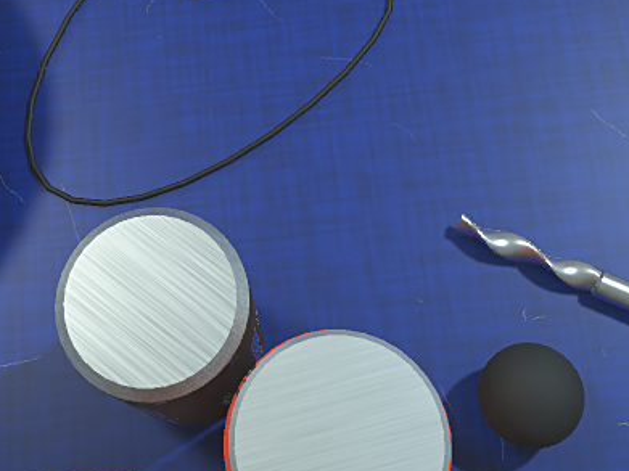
Please tell me the depth of the can located at x=160, y=315 as seen from the camera.
A: 1.371 metres B: 0.666 metres C: 0.324 metres D: 2.822 metres
-> C
What's the camera depth reading for the point at x=242, y=204?
A: 0.460 metres B: 0.750 metres C: 1.223 metres D: 0.282 metres
-> A
Please tell me the depth of the point at x=184, y=254 as seen from the camera.
A: 0.207 metres B: 0.329 metres C: 0.130 metres D: 0.082 metres
-> B
What distance separates the point at x=559, y=258 from the camera?
A: 0.229 metres B: 0.449 metres
-> B
For the point at x=105, y=269 and the point at x=481, y=465, whose distance to the camera is larger?
A: the point at x=481, y=465 B: the point at x=105, y=269
-> A
